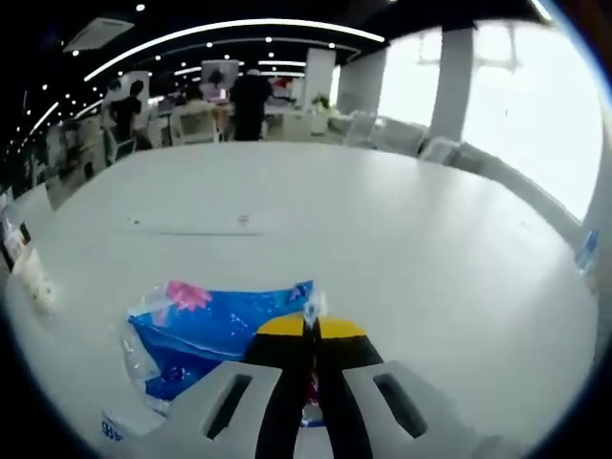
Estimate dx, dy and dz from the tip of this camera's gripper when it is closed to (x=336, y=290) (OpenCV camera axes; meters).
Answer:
(0.016, 0.012, 0.076)

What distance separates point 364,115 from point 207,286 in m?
2.380

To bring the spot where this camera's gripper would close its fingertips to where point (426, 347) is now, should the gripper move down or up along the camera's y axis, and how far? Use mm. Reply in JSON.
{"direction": "down", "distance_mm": 62}

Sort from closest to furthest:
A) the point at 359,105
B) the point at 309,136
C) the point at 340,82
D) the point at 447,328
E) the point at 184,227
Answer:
the point at 447,328 → the point at 184,227 → the point at 309,136 → the point at 359,105 → the point at 340,82

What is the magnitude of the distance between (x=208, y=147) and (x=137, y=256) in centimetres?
59.6

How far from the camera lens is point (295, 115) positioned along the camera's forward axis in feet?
8.223

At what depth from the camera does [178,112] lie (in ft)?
5.124

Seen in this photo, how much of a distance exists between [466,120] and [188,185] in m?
2.671

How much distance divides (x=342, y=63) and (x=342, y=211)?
6423 mm

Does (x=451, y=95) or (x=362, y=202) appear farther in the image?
(x=451, y=95)

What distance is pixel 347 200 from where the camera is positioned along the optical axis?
37.9 cm

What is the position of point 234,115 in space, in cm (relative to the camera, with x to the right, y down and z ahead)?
(-91.6, -134.7, 209.2)

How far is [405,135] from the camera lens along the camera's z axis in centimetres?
179.2

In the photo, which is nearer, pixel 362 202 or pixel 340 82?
pixel 362 202

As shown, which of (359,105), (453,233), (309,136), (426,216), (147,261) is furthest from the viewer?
(359,105)

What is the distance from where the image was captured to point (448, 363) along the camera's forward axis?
126 mm

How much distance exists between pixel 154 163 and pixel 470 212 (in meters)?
0.981

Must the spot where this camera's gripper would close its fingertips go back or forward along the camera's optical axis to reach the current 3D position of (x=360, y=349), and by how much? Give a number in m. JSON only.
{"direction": "back", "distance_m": 0.056}

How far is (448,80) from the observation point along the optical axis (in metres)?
1.641

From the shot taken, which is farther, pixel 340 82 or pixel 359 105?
pixel 340 82

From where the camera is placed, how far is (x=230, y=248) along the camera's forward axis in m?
0.240

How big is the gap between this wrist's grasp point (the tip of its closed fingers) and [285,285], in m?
0.084

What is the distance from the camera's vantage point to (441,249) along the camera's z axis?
0.911ft

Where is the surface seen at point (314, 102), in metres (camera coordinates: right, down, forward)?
(0.065, -1.884, 2.708)

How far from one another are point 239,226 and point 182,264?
10.2 cm

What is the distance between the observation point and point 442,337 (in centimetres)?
15.3

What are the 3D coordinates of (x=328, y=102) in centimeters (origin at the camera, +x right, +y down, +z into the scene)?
(27.9, -184.4, 264.1)
